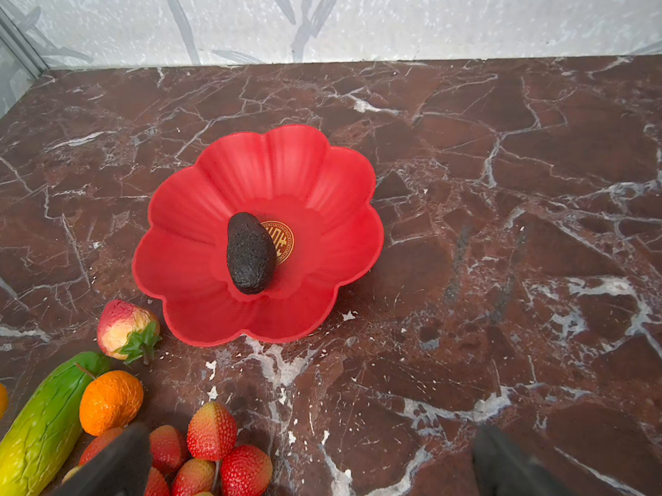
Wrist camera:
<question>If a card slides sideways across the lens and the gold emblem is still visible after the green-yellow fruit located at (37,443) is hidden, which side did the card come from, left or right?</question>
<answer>left</answer>
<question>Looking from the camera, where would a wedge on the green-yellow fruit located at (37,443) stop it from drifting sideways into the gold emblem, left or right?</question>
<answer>right</answer>
